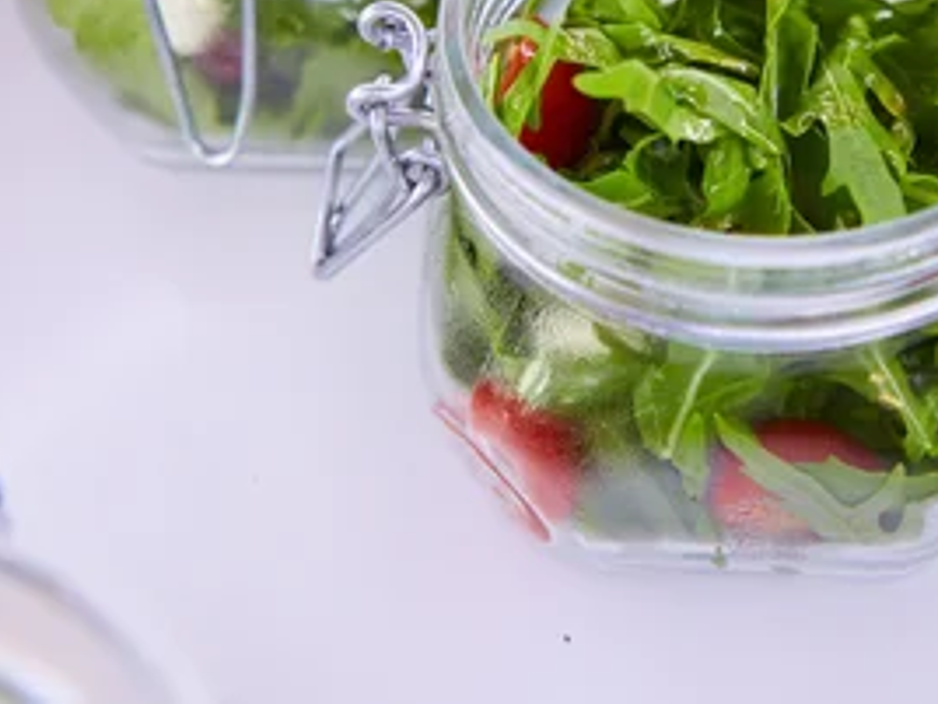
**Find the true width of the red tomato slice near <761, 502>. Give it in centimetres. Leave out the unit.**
2.3

